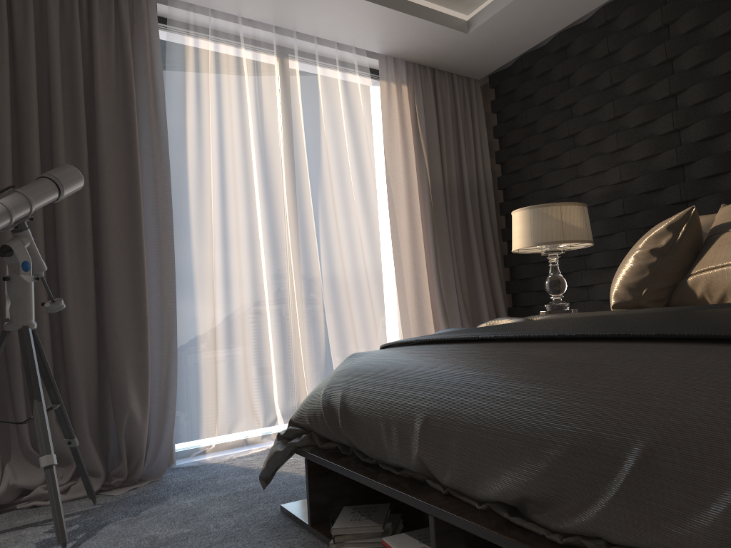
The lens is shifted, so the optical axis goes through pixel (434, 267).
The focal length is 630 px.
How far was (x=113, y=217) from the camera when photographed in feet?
9.92

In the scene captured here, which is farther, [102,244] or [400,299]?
[400,299]

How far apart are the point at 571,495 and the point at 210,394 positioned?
269 cm

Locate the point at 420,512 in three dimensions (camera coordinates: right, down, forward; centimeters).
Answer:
(-5, 79, 202)

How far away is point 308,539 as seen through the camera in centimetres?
199

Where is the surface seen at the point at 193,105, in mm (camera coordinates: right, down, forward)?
(-1338, -904, 3493)

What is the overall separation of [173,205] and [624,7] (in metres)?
2.83

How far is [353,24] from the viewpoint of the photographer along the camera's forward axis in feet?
12.7

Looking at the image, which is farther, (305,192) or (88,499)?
(305,192)

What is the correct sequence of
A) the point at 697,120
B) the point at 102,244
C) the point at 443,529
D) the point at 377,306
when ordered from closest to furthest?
the point at 443,529 < the point at 102,244 < the point at 697,120 < the point at 377,306

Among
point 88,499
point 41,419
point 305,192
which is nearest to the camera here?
point 41,419

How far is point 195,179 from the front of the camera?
3440mm

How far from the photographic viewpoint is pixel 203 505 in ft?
8.09

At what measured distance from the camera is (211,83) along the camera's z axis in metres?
3.60

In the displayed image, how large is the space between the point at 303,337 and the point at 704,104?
2.61 metres

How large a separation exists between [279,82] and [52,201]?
69.3 inches

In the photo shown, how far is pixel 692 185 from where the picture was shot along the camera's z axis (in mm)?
3355

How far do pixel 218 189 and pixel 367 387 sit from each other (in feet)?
7.10

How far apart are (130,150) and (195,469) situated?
1620 millimetres

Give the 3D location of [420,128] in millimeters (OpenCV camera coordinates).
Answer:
(-102, -988, 4465)

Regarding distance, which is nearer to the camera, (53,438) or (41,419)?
(41,419)

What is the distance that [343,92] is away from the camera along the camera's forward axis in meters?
4.19

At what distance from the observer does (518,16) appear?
3.93m
